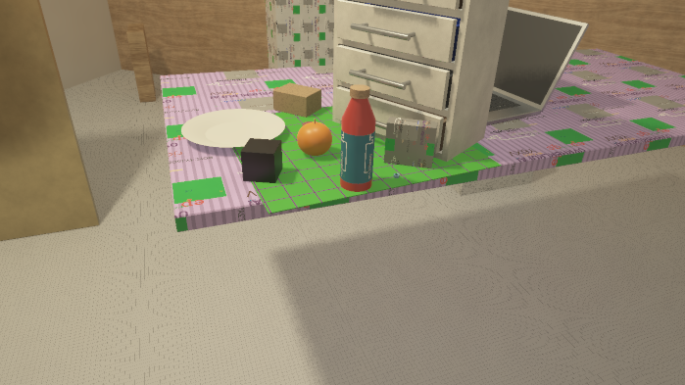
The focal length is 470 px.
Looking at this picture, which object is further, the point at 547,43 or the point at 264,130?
the point at 547,43

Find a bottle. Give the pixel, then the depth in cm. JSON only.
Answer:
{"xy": [358, 141], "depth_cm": 72.1}

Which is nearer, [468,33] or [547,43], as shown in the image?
[468,33]

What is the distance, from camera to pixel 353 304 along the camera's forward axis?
166.2cm

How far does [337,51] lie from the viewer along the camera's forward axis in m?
0.933

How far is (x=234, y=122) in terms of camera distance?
99.7cm

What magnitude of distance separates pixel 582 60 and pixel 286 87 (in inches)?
44.25

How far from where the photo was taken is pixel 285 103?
105.6cm

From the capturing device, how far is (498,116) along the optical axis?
1061mm

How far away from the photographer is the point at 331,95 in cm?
118.8

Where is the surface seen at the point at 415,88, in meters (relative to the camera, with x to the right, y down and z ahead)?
(0.133, -0.189, 0.843)

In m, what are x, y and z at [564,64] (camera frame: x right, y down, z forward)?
(0.523, -0.302, 1.075)

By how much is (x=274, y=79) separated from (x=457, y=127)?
24.32 inches

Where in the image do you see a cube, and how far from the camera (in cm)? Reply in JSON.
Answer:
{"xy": [262, 160], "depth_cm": 76.5}

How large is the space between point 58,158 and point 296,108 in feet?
4.206

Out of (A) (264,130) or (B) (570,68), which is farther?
(B) (570,68)

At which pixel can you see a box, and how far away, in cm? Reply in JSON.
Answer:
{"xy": [297, 99], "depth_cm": 103.6}

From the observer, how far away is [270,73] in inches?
52.58

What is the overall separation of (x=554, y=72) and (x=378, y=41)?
497 millimetres

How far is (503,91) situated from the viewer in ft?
3.942
